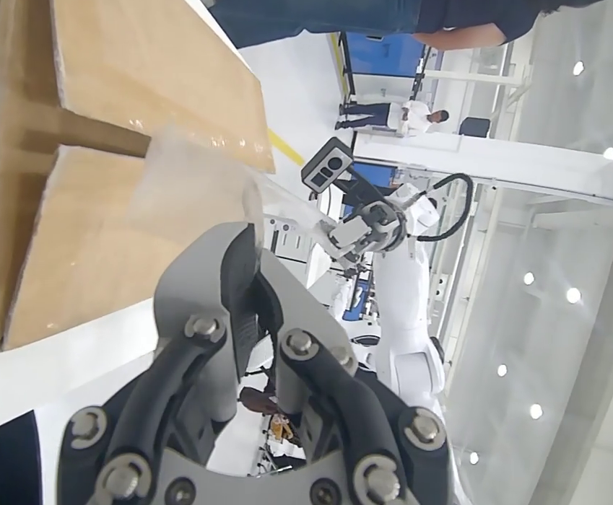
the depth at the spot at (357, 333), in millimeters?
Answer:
2252 mm.
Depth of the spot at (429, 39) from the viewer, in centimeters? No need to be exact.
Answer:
147 cm.
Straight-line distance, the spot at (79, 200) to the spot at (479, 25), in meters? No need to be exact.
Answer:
1.65 m.
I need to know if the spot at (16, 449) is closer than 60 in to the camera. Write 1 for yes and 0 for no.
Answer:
1
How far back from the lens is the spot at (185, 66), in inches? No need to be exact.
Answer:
9 in.
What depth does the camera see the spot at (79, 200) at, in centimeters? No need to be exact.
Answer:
16 cm.
